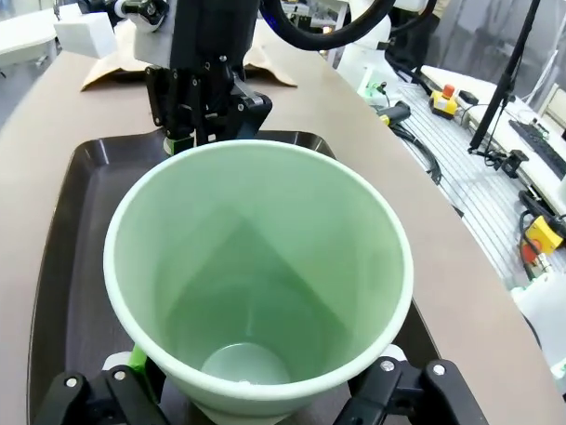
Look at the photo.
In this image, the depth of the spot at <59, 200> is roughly twenty-six centimetres.
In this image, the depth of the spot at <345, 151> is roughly forty-four centimetres.
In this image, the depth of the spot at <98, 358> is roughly twenty centimetres.
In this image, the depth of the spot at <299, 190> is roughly thirteen centimetres.
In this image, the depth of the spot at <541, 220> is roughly fifty-four centimetres.
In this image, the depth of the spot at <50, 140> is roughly thirty-six centimetres.
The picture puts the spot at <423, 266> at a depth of thirty-two centimetres.
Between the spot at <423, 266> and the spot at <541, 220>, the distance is forty-four centimetres.
